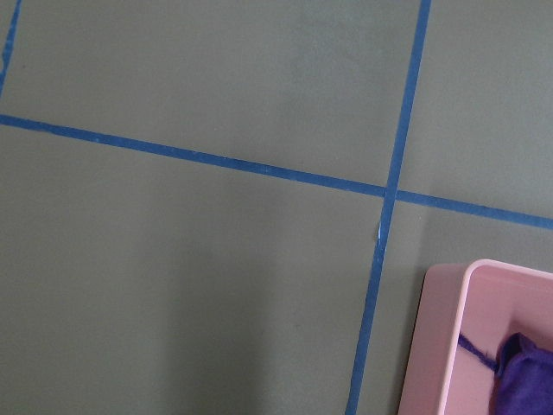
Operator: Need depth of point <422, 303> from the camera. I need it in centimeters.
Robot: 36.3 centimeters from the camera.
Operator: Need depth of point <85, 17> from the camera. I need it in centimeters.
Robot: 40.4 centimeters from the camera.
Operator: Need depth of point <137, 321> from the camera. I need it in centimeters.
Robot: 38.1 centimeters from the camera.
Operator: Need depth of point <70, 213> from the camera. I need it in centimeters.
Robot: 39.0 centimeters from the camera.
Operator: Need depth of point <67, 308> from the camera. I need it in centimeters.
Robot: 38.3 centimeters from the camera.
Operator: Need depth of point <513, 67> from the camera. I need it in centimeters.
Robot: 38.8 centimeters from the camera.
